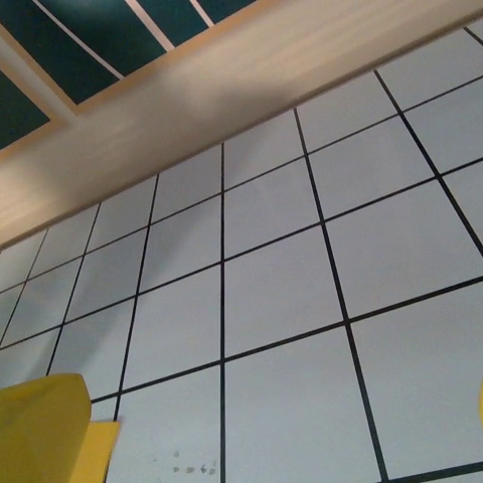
left or right from the jaws to the sheet at 100,451:
left
vertical aim offset for the sheet at 100,451, gripper frame:
8.0 in down
the sheet at 100,451 forward distance from tips along the gripper's pointing direction:
5.2 in
